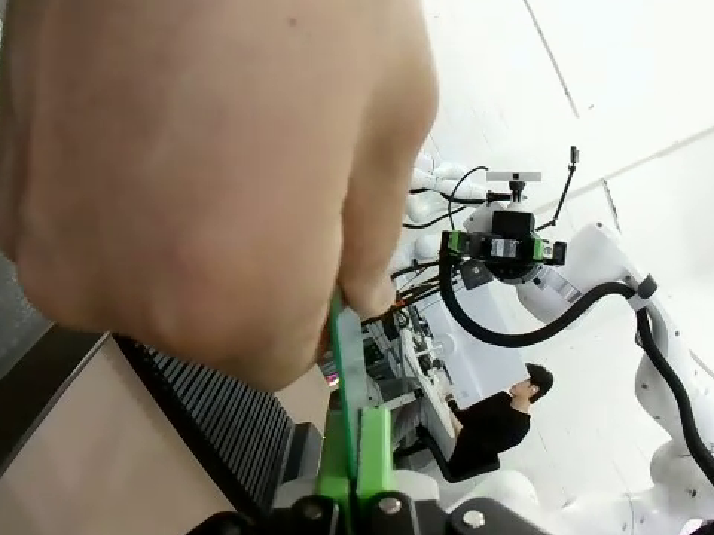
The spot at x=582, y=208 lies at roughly 4.24 m from the camera.
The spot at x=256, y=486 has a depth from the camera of 0.50 m.
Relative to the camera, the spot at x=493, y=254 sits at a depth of 0.65 m.
